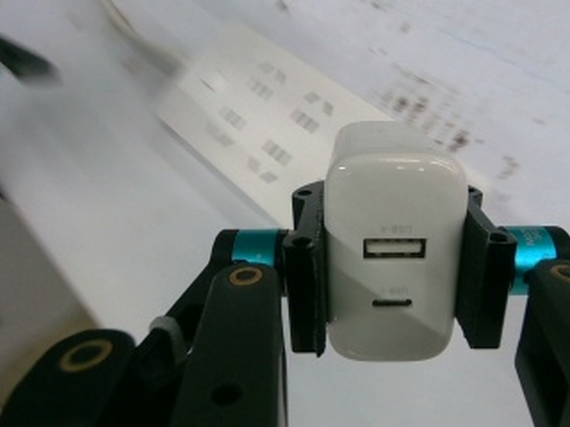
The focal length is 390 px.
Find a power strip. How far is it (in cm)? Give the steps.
Position in the image: (255, 109)
Edges: (220, 170), (309, 68)
Size in pixels = √((309 - 220)² + (170 - 68)²) = 135 px
True size ≈ 8.3 cm
Distance from the camera = focal length × true size / size in pixels = 390 × 8.3 / 135 = 24.0 cm
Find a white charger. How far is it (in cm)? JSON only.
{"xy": [396, 191], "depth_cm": 8.7}
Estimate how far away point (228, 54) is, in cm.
25.8
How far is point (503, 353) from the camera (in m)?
0.19
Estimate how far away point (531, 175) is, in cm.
21.7
